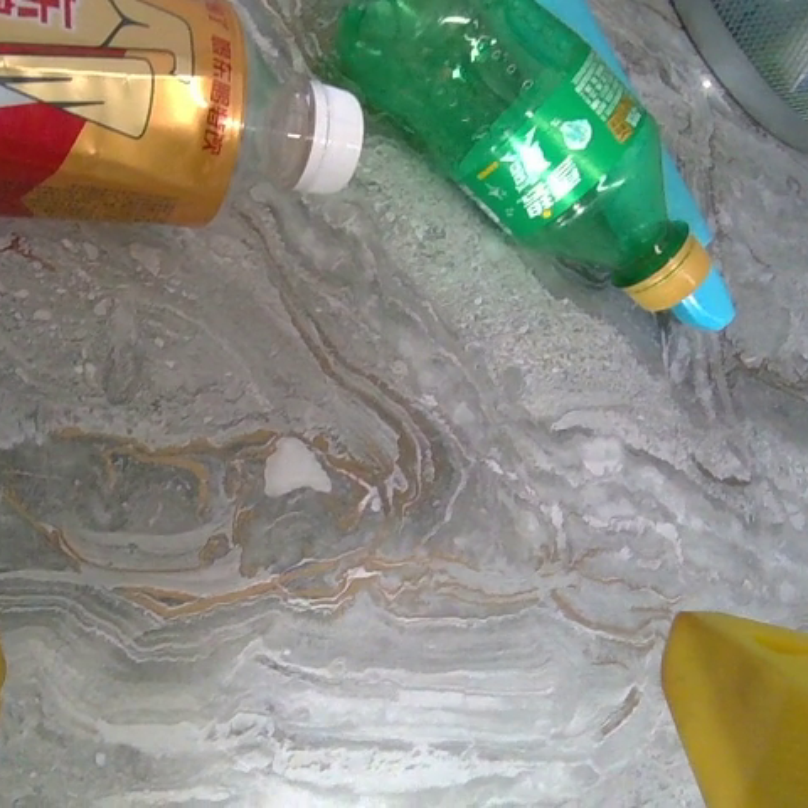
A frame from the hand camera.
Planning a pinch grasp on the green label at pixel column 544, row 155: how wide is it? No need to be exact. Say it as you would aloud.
four centimetres
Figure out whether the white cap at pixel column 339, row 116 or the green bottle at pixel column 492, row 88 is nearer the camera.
the white cap
